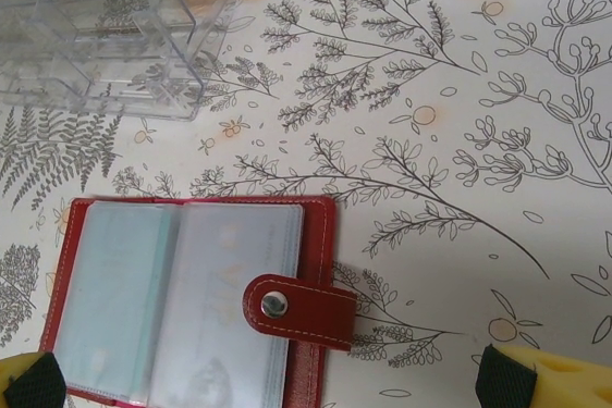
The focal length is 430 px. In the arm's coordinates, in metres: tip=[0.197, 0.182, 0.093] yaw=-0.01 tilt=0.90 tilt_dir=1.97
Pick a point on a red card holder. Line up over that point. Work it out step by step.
Red card holder: at (320, 310)
Where the gripper would land: (365, 369)
Offset right in the image ≈ -0.009 m
Offset up in the image ≈ 0.021 m
Image right, in the arm's axes = (cos(yaw), sin(yaw)) = (cos(-0.01), sin(-0.01)) = (1.000, -0.010)
Image up, in the arm's axes = (-sin(yaw), cos(yaw)) = (0.010, 1.000)
Move = offset right × image right + offset up × image up = -0.009 × (1.000, -0.010) + 0.021 × (0.010, 1.000) = (-0.009, 0.021) m
Goal = tip + move = (0.197, 0.182) + (-0.009, 0.021) = (0.188, 0.203) m
Distance to move = √((-0.009)² + 0.021²) = 0.023 m
Lined up before moving (within 0.02 m)? 0.023 ≥ 0.02, so no
